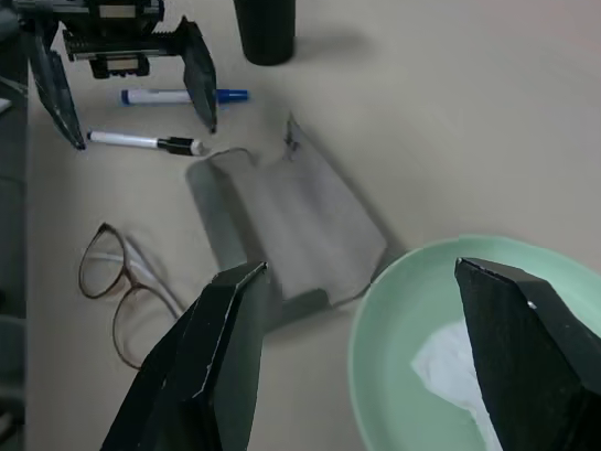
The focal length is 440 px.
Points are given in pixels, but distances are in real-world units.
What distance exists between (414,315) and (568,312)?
0.20m

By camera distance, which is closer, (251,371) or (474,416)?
(251,371)

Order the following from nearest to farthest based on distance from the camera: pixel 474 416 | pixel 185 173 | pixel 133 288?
pixel 474 416 → pixel 133 288 → pixel 185 173

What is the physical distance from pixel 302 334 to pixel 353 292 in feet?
0.14

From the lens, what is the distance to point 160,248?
1.009ft

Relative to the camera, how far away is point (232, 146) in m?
0.38

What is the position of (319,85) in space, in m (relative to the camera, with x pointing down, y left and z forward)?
(-0.141, -0.019, 0.438)

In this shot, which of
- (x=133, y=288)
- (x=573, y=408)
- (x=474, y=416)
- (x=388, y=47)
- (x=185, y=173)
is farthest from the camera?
(x=388, y=47)

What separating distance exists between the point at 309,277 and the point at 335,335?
0.149 ft

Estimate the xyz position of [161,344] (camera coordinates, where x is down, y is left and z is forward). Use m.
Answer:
(0.020, 0.023, 0.071)

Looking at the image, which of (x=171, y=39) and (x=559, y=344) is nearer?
(x=559, y=344)

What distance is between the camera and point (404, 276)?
0.26 metres

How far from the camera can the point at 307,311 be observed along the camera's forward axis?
0.28 metres

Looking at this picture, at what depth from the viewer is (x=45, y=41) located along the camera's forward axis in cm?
23.8

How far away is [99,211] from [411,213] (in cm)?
23.9

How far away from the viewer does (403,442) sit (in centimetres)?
22.0

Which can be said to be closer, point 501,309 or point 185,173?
point 501,309

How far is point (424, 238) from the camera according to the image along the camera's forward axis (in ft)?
1.05

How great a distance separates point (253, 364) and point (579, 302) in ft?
0.81

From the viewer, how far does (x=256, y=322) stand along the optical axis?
8.6cm

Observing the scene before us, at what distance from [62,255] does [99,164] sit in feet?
0.30

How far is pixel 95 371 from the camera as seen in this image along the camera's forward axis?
10.05 inches

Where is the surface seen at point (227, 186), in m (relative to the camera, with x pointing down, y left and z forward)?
(-0.030, 0.057, 0.346)
